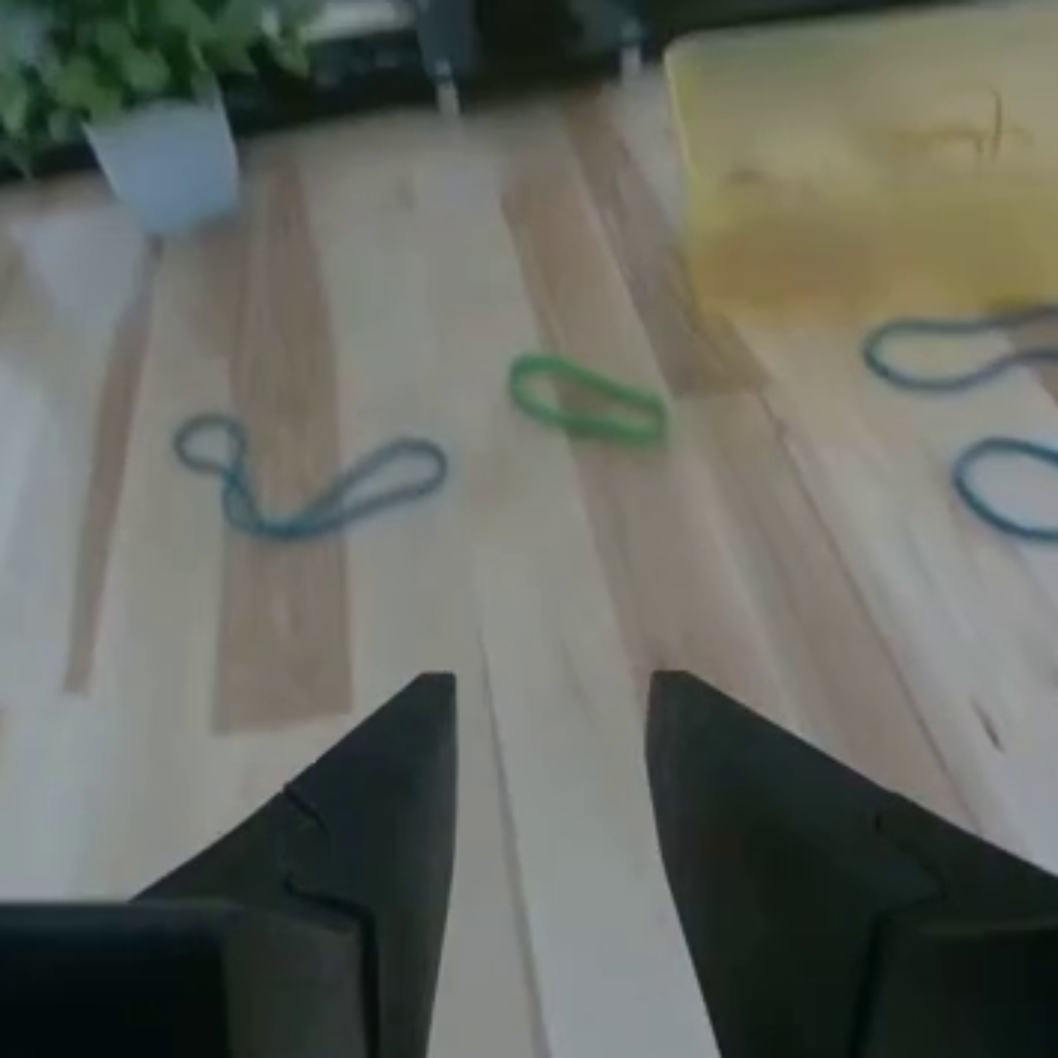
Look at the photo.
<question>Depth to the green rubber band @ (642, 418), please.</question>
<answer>approximately 37.3 cm</answer>
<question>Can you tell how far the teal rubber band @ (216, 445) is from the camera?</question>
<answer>approximately 39.7 cm</answer>
